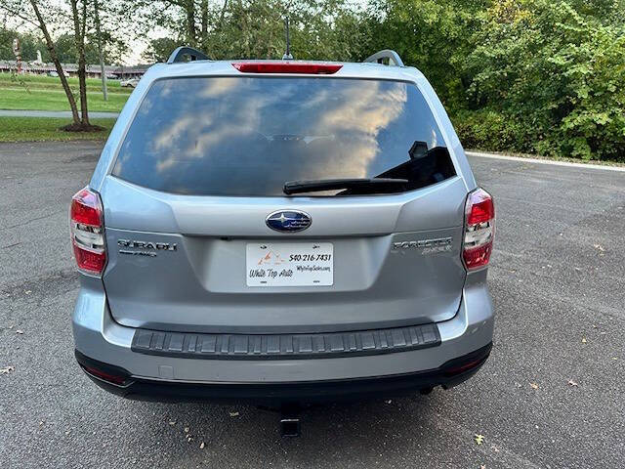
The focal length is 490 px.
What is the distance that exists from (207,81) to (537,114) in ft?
47.4

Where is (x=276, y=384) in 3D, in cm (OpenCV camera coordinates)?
(-14, 59, 191)

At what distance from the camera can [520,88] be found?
14.7 meters

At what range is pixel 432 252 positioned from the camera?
6.57 feet

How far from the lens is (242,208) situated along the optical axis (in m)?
1.85

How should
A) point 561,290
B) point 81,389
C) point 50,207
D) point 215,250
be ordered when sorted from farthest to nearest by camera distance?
point 50,207
point 561,290
point 81,389
point 215,250

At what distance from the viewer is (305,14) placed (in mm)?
16578

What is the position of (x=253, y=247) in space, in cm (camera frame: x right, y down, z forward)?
(-23, 5, 189)

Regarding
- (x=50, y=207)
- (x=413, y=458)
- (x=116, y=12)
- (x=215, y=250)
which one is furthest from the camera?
(x=116, y=12)

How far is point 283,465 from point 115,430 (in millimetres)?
905

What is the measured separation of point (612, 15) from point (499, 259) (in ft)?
44.5

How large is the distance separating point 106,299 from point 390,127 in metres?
1.39

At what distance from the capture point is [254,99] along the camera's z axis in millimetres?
2107

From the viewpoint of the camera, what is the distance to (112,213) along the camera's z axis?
1905 millimetres

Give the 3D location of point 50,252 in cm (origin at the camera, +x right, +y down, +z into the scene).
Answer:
(-278, 19, 515)

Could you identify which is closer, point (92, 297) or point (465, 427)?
point (92, 297)

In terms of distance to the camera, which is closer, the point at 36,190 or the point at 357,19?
the point at 36,190

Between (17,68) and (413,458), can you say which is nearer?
(413,458)

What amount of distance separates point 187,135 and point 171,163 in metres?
0.15

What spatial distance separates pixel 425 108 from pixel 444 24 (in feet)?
53.9

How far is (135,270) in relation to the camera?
6.28 ft

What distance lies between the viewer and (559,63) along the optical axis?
1279 centimetres

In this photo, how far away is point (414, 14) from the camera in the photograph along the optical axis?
17.4 m
